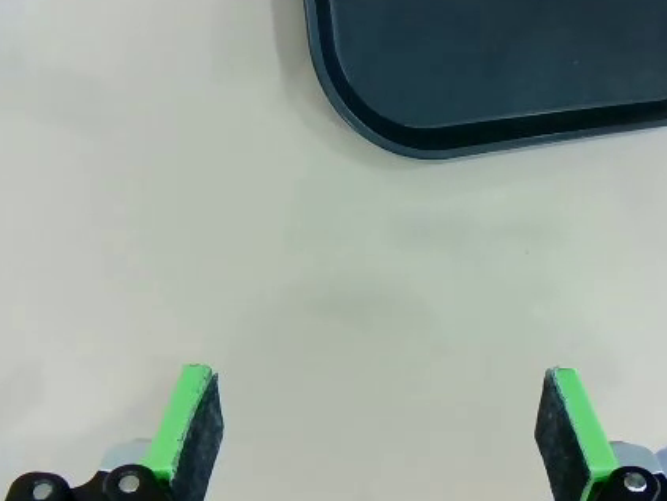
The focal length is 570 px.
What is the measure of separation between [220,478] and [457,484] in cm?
15.0

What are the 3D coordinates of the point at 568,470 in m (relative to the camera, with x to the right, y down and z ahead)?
(0.047, 0.046, 0.104)

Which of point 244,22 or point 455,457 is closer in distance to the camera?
point 244,22

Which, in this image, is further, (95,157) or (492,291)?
(492,291)

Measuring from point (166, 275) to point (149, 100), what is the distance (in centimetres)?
8.3

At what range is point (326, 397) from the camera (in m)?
0.304

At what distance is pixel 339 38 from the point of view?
9.95 inches

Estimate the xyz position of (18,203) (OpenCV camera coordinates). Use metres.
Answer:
(-0.151, -0.020, 0.243)

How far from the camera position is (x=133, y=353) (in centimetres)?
27.4

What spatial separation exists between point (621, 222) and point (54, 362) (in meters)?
0.333

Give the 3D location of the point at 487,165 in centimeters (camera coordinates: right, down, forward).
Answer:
(8.1, -4.5, 29.1)

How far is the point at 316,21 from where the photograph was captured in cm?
24.1

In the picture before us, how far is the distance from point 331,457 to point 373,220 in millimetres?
140

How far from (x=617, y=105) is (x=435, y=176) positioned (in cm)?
12.0

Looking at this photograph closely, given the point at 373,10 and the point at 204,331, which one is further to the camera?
the point at 204,331

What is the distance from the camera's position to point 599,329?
0.337 m

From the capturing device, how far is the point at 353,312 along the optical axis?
295mm

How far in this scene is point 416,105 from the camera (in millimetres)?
268

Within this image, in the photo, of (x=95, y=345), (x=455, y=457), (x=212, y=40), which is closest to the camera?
(x=212, y=40)

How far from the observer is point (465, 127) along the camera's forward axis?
27.6 centimetres

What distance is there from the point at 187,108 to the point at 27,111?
77 mm

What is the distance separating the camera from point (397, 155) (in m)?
0.279

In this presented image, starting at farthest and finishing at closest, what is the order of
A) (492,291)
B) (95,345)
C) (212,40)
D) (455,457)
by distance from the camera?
(455,457) → (492,291) → (95,345) → (212,40)
